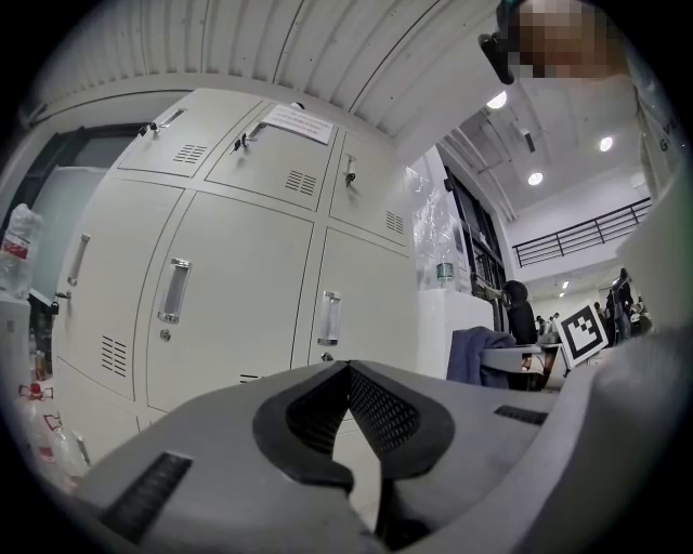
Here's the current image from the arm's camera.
How far away does the spot at x=343, y=338 sit from the point where this was shot?
A) 0.3 m B) 0.2 m C) 0.7 m D) 1.5 m
Answer: A
Between the doors @ x=238, y=314 and the spot at x=488, y=277, which is nearer the lens?
A) the doors @ x=238, y=314 B) the spot at x=488, y=277
Answer: A
What's the as-the-crow-flies distance from the spot at x=481, y=284 to the doors @ x=238, y=314?
A) 2.4 m B) 4.2 m C) 7.3 m
Answer: A
what depth is the spot at x=437, y=189 at
A) 3.0 m B) 1.6 m C) 0.5 m D) 0.9 m
Answer: D
Find the depth of the spot at x=493, y=222.
A) 5.9 m B) 3.9 m
Answer: B
Depth-wise, which is further back, the spot at x=481, y=284 or the spot at x=295, y=301?
A) the spot at x=295, y=301 B) the spot at x=481, y=284
Answer: B
